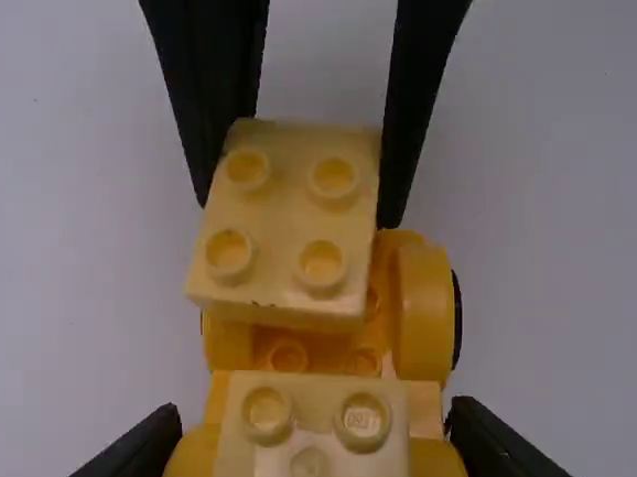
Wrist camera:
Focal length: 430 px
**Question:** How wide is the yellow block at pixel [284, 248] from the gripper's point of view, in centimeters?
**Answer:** 3.1 cm.

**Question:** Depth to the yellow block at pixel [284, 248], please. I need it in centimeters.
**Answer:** 7.5 cm.

